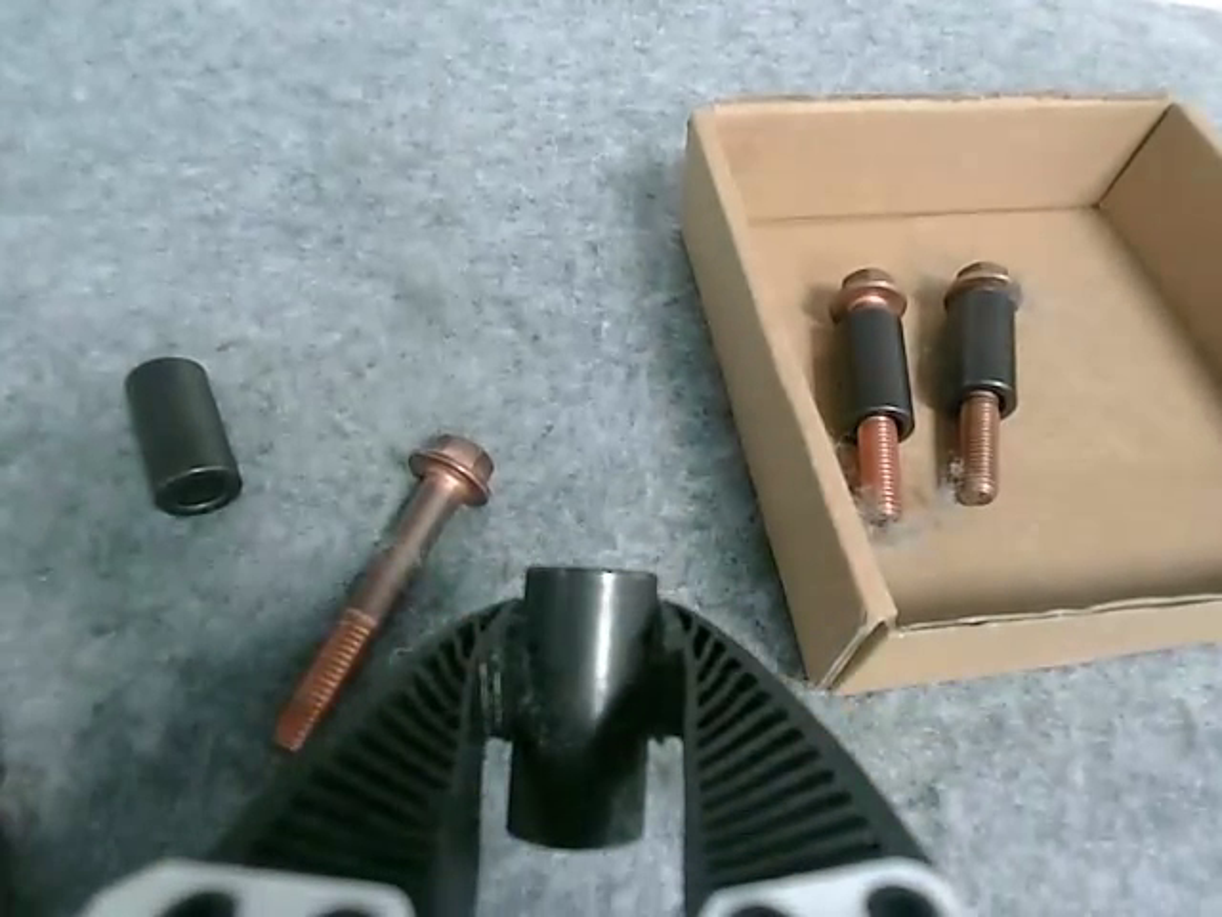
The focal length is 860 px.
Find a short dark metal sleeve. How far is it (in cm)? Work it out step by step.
Location: (193, 476)
Edges: (157, 360), (204, 512)
Apparent size = √((204 − 157)² + (512 − 360)²) = 159 px
True size ≈ 3.7 cm
Distance from the camera = focal length × true size / apparent size = 860 × 3.7 / 159 = 20.0 cm
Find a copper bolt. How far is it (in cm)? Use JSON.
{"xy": [451, 467], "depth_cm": 19.3}
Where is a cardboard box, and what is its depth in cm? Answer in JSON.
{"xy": [1093, 195], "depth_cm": 28.5}
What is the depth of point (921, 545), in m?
0.208
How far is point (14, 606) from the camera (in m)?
0.176
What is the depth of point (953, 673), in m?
0.183
